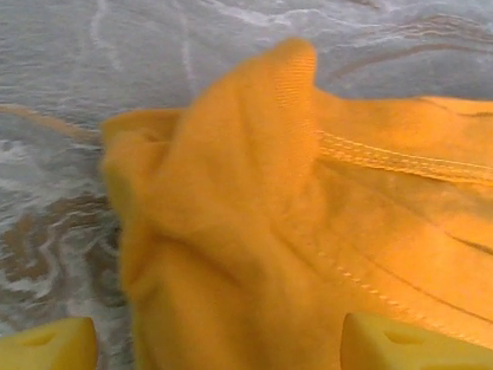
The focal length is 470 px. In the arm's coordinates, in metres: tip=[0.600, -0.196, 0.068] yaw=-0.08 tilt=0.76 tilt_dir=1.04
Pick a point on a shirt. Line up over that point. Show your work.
Shirt: pixel (299, 273)
Spot straight below the gripper: (208, 338)
Offset right in the image ~ 0.020 m
Offset up in the image ~ 0.014 m
Image right, in the arm's axes = (cos(yaw), sin(yaw)) = (cos(-0.08), sin(-0.08)) = (0.997, -0.080)
Image up, in the arm's axes = (-sin(yaw), cos(yaw)) = (0.080, 0.997)
Move = offset right * image right + offset up * image up = 0.020 * (0.997, -0.080) + 0.014 * (0.080, 0.997) = (0.021, 0.012) m
Target = tip + move = (0.600, -0.196) + (0.021, 0.012) = (0.621, -0.184) m
Length of the move = sqrt(0.021**2 + 0.012**2) = 0.024 m
Lined up before the move (within 0.02 m)? 0.024 >= 0.02, so no
